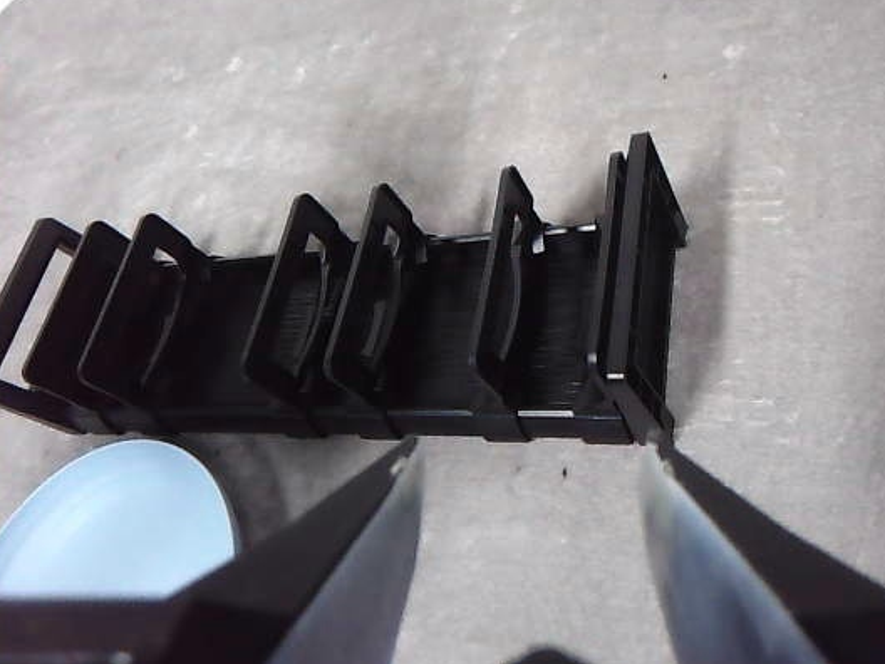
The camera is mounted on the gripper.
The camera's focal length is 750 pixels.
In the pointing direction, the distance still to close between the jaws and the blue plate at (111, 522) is 256 millimeters.
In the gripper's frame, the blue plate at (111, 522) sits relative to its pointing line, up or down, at 206 millimeters down.
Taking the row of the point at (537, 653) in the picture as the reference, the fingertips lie above it.
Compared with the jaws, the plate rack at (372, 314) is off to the left.
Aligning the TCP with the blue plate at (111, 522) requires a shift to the left.
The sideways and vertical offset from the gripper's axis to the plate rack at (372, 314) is 83 millimeters left and 71 millimeters down.
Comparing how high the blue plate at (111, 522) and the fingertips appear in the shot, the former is lower.
